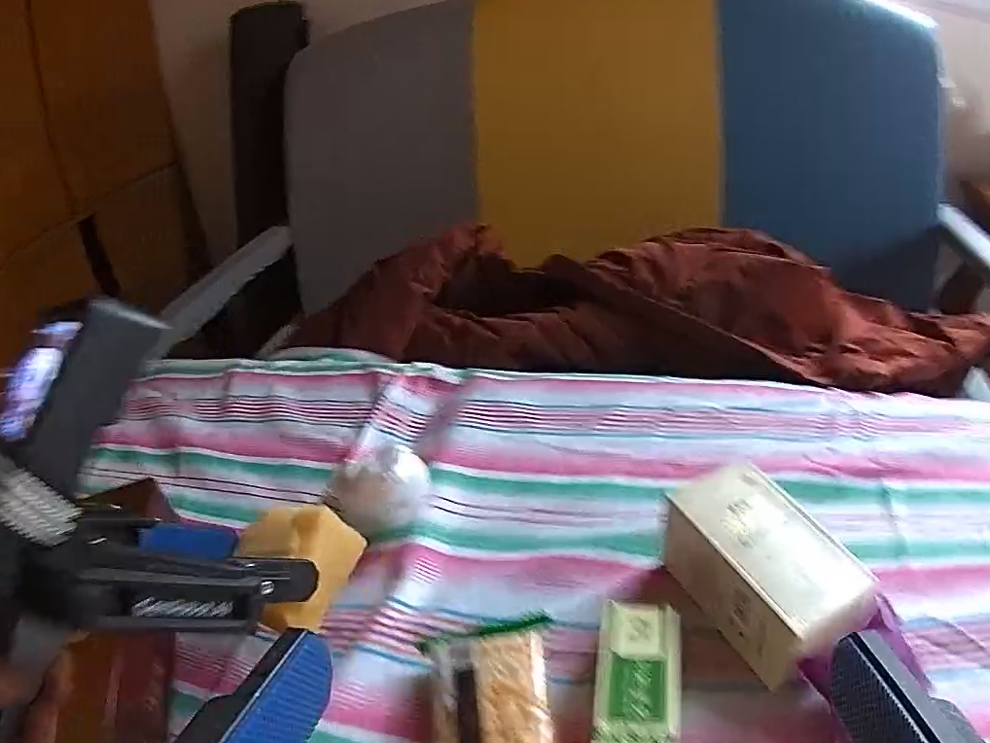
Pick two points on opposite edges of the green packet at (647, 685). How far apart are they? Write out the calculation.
Real span: about 3.5 cm
Opposite edges: (594, 681), (682, 688)
Span in pixels = sqrt((682 - 594)^2 + (688 - 681)^2) = 88 px
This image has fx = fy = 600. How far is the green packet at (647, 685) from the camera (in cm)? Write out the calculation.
Distance from the camera = focal length * real span / span in pixels = 600 * 3.5 / 88 = 23.9 cm
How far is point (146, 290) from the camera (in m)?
1.077
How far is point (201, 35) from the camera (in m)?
0.924
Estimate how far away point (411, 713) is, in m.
0.247
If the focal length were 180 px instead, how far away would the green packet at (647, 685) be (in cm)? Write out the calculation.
Distance from the camera = focal length * real span / span in pixels = 180 * 3.5 / 88 = 7.2 cm
